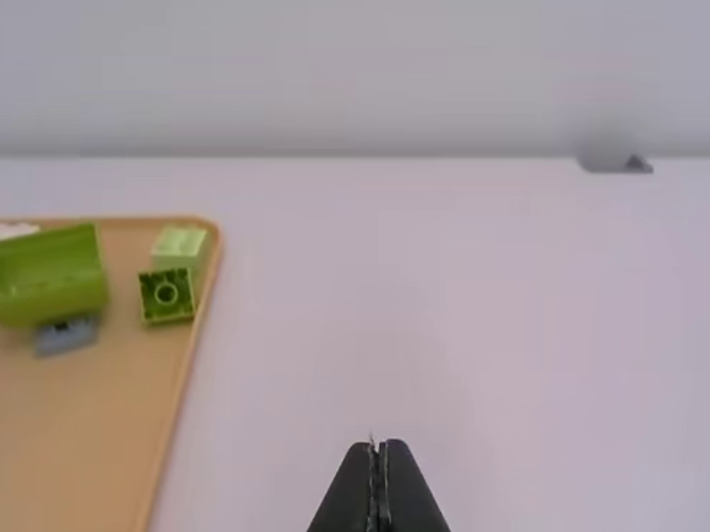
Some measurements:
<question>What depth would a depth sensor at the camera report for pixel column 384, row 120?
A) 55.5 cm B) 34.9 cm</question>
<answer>A</answer>
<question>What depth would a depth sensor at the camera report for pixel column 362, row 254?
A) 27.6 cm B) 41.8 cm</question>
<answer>B</answer>
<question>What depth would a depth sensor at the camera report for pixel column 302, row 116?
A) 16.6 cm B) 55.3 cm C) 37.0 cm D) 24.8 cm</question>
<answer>B</answer>
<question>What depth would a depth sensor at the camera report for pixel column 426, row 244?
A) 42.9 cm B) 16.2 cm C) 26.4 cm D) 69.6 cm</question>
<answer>A</answer>
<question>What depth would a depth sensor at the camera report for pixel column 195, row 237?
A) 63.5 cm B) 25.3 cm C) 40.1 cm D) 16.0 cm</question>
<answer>C</answer>
